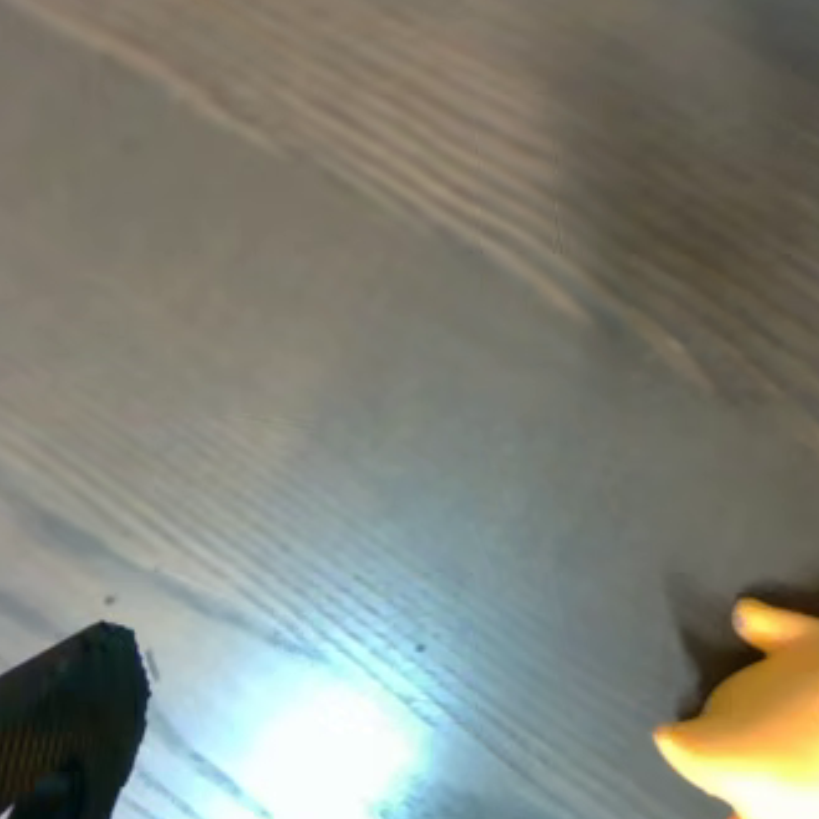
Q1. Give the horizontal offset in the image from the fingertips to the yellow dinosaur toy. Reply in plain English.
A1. The lateral offset of the yellow dinosaur toy from the gripper fingertips is 3.7 in right.

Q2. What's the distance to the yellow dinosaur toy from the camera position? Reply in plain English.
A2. The camera sees the yellow dinosaur toy at a depth of 10.9 in.

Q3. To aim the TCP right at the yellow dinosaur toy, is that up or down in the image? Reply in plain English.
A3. Seen from the hand camera, aiming at the yellow dinosaur toy calls for a shift down.

